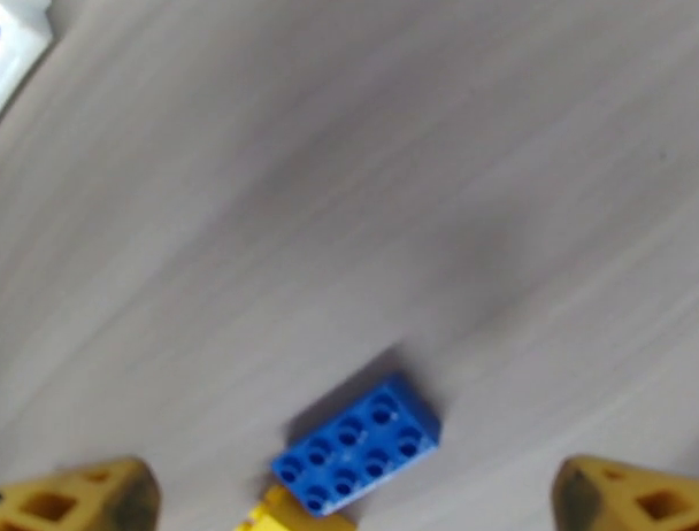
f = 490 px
Along the camera's viewing axis, pixel (109,199) is 21.5 cm out.
In camera coordinates, pixel (254,371) has a depth of 20.0 cm.
Along the camera's viewing axis, pixel (151,168) is 20.6 cm out.
Pixel (416,44) lies at a distance from pixel (580,76) of about 6.4 cm.
